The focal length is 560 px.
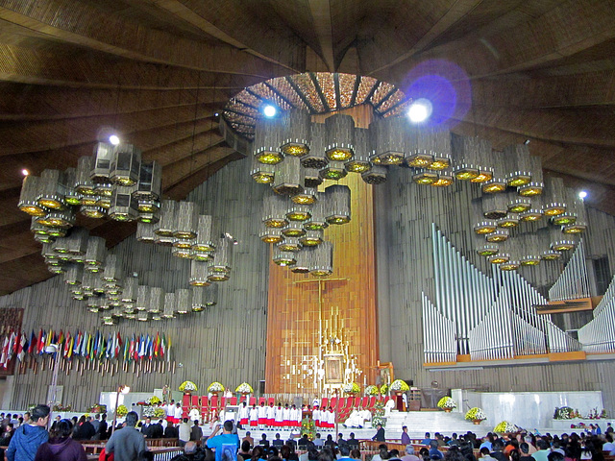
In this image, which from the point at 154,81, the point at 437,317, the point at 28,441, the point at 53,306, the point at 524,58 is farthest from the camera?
the point at 53,306

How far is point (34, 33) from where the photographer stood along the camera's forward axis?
11641 mm

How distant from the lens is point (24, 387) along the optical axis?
28078mm

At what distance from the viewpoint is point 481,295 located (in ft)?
70.8

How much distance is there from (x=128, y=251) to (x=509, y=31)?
871 inches

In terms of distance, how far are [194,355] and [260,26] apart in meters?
17.6

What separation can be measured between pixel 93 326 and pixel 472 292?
1873 cm

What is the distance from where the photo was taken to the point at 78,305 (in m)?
29.0

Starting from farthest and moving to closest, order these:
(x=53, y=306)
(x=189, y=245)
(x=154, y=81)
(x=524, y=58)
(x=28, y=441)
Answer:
(x=53, y=306) → (x=189, y=245) → (x=154, y=81) → (x=524, y=58) → (x=28, y=441)

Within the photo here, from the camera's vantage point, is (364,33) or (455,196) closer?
(364,33)

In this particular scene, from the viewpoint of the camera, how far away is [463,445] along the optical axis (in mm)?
10023

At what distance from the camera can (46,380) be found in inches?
1103

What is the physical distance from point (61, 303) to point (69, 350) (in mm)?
2754

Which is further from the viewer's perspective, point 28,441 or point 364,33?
point 364,33

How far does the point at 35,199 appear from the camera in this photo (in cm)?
1589

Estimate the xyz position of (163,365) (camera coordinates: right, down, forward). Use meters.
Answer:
(-6.97, 6.55, 27.36)

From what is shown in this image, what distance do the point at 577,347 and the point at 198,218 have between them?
521 inches

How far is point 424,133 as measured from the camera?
1393 cm

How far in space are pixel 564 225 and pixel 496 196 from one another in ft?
9.24

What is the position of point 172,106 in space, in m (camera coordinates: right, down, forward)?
(-4.15, -3.83, 17.34)

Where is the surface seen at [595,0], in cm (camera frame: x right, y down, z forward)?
(566, -453, 1109)

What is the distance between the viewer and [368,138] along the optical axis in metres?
14.5

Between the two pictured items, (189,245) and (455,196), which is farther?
(455,196)
